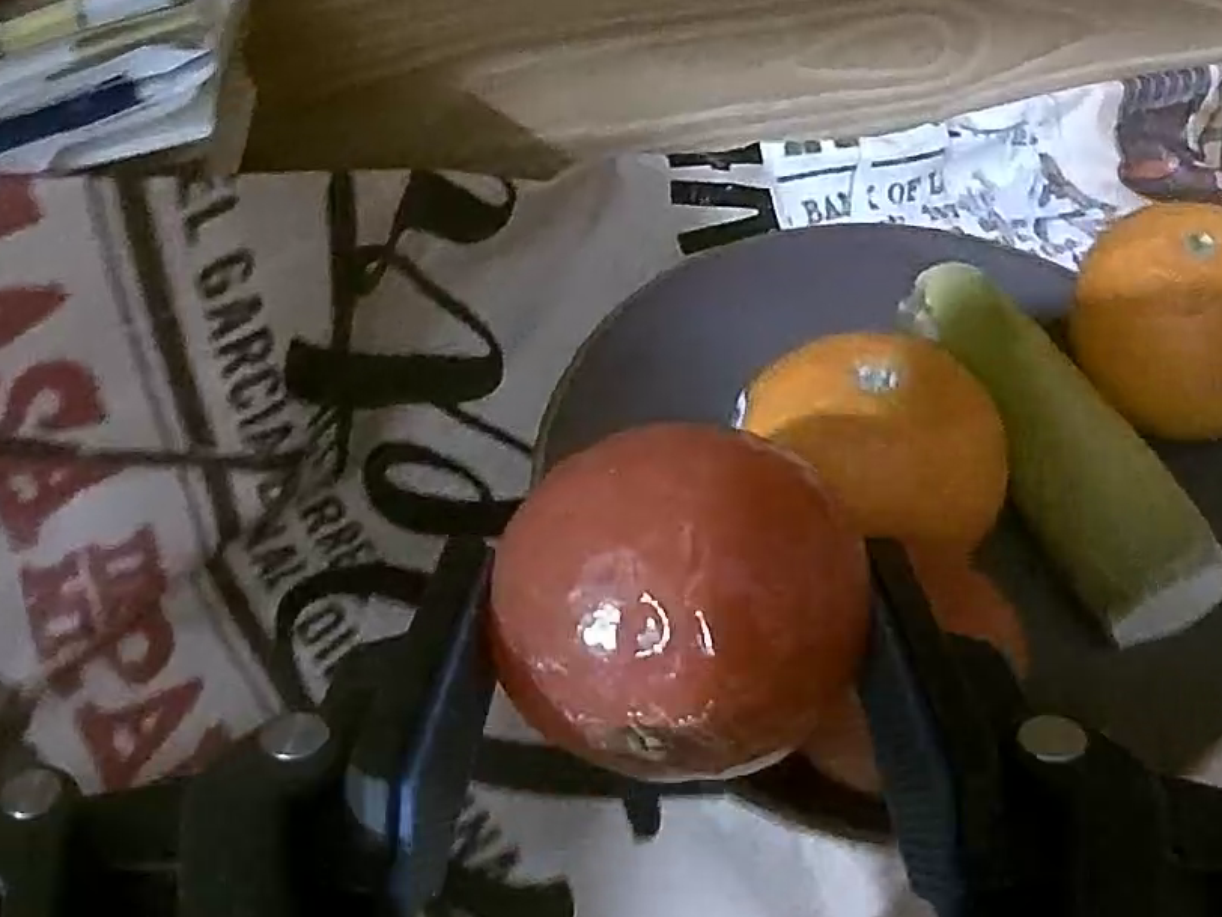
Q: I'm wondering whether the shiny red round fruit at (679, 587) is less wide than 20 mm. Yes or no?
A: No.
Q: which of the shiny red round fruit at (679, 587) and the green cut stalk at (1097, 499) does the camera see from farther away
A: green cut stalk
Q: camera to the small orange at (1173, 309) distance pls
Use millimeters.
A: 202
Q: For the log: distance between the dark brown plate at (688, 342) and the shiny red round fruit at (679, 587), in millimeters?
A: 163
Q: Checking: how far is the dark brown plate at (688, 342) from my camera right now, in millimeters?
A: 255
